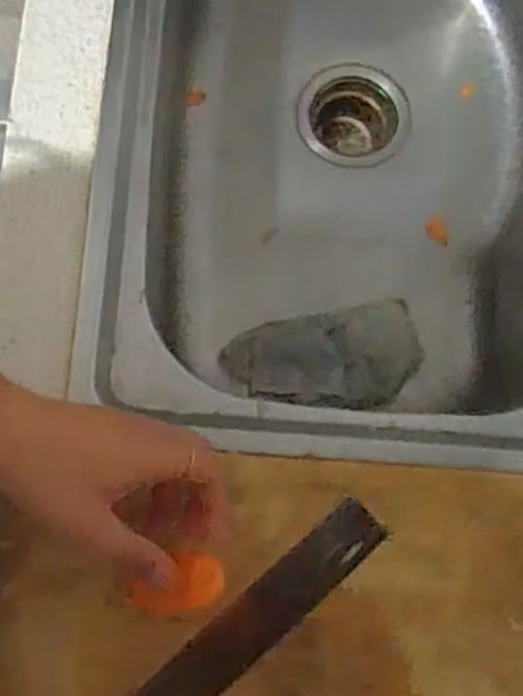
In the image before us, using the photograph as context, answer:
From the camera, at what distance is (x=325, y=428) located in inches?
21.14

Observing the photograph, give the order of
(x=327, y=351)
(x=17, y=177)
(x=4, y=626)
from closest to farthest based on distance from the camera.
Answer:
(x=4, y=626)
(x=17, y=177)
(x=327, y=351)

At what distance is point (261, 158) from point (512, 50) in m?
0.270

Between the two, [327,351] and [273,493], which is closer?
[273,493]

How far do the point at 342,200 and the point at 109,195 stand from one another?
0.291 meters

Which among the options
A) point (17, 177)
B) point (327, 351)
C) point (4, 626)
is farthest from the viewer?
point (327, 351)

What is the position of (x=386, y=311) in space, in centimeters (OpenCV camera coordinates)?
(11.2, -3.5, 75.4)

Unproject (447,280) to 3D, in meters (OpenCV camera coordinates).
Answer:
(0.170, -0.064, 0.765)

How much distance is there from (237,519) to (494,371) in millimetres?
318

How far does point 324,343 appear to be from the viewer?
704 mm

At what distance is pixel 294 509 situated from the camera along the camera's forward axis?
49.8 cm

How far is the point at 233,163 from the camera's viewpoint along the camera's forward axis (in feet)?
2.547

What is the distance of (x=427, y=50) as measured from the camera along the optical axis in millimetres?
816

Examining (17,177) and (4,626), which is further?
(17,177)

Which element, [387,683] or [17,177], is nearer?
[387,683]

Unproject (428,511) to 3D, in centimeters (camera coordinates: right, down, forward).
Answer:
(9.8, 9.7, 50.5)

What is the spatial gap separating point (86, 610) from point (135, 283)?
21.6cm

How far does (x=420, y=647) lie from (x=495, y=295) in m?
0.359

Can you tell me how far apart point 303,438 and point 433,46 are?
0.481 m

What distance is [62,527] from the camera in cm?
39.4

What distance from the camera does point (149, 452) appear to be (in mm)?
404

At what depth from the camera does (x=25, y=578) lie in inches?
18.80

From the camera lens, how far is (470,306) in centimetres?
75.2
